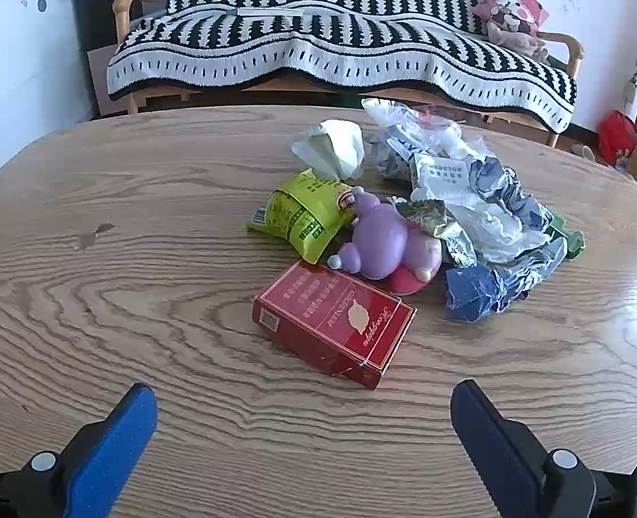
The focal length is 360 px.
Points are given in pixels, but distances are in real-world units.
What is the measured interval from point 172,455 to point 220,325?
0.303ft

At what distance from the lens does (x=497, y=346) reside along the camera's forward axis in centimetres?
23.3

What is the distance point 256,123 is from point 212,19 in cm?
84.4

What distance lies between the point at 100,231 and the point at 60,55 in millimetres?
1486

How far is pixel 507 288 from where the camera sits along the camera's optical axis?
237 mm

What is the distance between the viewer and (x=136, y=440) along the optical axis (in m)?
0.086

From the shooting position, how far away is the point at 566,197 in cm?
39.7

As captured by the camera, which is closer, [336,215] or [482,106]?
[336,215]

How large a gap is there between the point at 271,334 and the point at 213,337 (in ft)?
0.127

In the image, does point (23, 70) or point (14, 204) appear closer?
point (14, 204)

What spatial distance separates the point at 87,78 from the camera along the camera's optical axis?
132.9cm

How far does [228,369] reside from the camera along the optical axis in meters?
0.209

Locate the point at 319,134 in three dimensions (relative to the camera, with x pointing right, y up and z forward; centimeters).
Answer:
(0.2, 10.6, 29.7)

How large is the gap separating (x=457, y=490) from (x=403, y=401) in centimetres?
6.5

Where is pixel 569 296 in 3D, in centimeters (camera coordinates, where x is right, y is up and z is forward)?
(23.2, -3.0, 27.3)

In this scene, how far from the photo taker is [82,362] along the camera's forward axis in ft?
0.653

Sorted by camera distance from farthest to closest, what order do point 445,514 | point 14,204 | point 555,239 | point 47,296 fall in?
point 14,204 > point 555,239 > point 47,296 > point 445,514

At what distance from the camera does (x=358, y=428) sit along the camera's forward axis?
188 mm

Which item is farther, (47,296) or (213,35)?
(213,35)

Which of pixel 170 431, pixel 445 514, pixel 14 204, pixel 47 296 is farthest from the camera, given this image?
pixel 14 204

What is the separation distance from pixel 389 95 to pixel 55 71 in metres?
1.360

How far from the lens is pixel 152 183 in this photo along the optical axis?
344mm

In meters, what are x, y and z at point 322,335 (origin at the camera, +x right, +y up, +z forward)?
(0.003, -0.044, 0.203)
